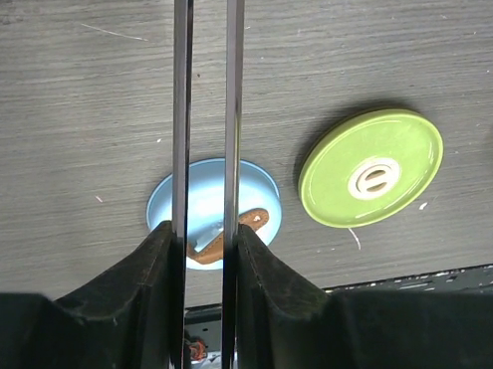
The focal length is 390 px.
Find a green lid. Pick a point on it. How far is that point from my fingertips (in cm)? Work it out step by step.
Where the fingertips would meet: at (201, 228), depth ≈ 14.9 cm
Green lid: at (371, 166), depth ≈ 30.7 cm
Ahead = object depth - fingertip depth = 30.7 - 14.9 = 15.8 cm
Right of the fingertips ≈ 13.2 cm
Down from the fingertips ≈ -3.0 cm
Distance = √(ahead² + right² + down²) = √(15.8² + 13.2² + (-3.0)²) = 20.8 cm
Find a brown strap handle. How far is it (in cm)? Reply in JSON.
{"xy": [257, 217], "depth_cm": 30.5}
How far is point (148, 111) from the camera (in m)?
0.257
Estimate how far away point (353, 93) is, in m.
0.272
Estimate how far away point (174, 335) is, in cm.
12.3
